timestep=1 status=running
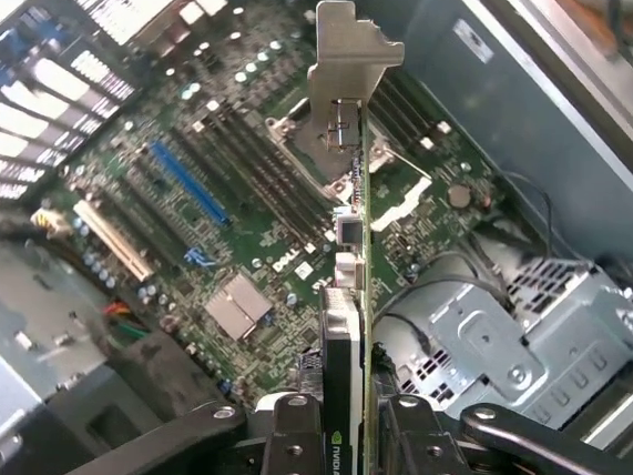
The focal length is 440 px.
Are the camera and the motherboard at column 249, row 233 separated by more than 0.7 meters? No.
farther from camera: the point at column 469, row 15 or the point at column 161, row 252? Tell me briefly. I'd go with the point at column 161, row 252.
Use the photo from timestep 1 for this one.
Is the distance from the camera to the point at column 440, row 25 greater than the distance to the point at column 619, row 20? No.
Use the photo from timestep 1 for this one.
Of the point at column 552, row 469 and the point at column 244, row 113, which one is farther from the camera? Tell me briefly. The point at column 244, row 113.
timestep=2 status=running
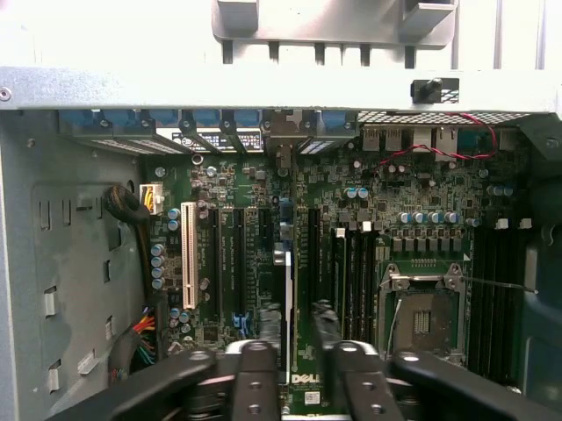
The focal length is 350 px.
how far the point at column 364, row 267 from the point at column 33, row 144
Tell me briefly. Roughly 0.239 meters in a straight line.
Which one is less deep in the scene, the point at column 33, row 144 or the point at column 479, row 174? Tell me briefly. The point at column 33, row 144 is nearer.
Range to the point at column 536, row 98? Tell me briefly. It's roughly 0.137 meters from the lens.
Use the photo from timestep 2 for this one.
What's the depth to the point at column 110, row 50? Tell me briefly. Estimated at 0.283 meters.
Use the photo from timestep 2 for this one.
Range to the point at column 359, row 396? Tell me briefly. Around 0.080 meters.
